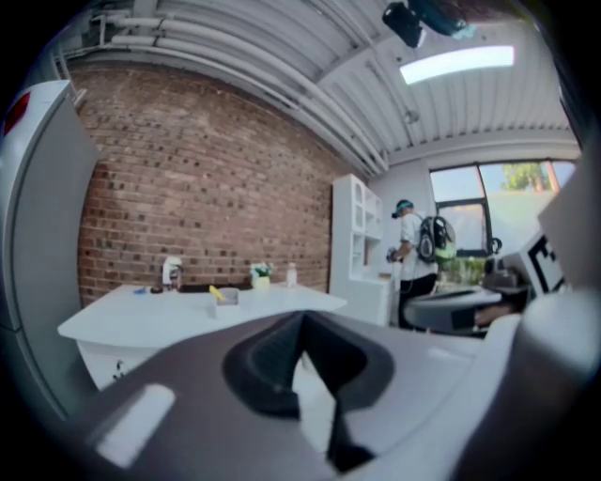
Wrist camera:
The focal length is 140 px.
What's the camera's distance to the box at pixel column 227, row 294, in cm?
54.0 centimeters

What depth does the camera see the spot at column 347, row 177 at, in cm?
146.7 centimeters

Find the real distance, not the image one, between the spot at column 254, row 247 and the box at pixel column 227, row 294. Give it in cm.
52.6 centimeters

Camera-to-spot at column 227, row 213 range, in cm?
90.8 centimeters

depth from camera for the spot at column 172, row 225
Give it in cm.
67.5 centimeters

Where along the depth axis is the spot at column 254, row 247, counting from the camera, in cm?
103.4 centimeters

